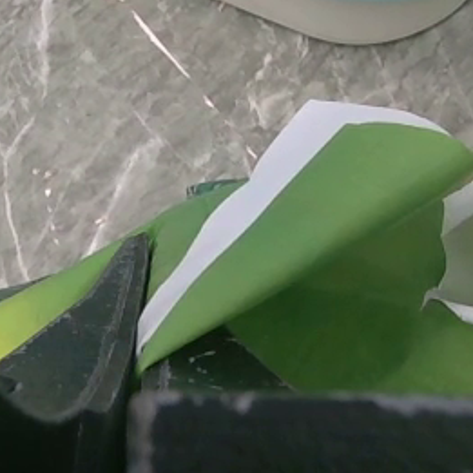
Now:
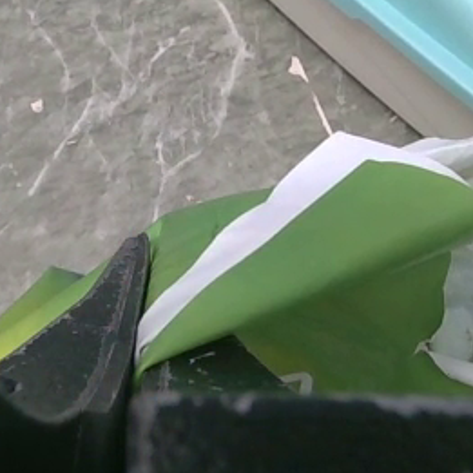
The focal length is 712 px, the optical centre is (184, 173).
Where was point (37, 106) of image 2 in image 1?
out of view
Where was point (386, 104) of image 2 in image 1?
out of view
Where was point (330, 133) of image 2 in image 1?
[161, 46]
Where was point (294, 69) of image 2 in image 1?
out of view
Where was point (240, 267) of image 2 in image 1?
moved
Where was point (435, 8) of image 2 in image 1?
out of view
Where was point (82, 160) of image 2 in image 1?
out of view
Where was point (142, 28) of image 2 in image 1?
out of view
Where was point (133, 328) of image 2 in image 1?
on the gripper
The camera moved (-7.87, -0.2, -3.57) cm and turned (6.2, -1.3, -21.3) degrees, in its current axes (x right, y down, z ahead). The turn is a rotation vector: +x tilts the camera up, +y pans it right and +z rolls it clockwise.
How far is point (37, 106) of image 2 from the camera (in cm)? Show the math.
In image 1: out of view, so can't triangulate
Estimated depth ≈ 47.4 cm
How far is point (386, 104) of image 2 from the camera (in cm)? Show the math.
In image 1: out of view, so can't triangulate
Estimated depth ≈ 45.7 cm
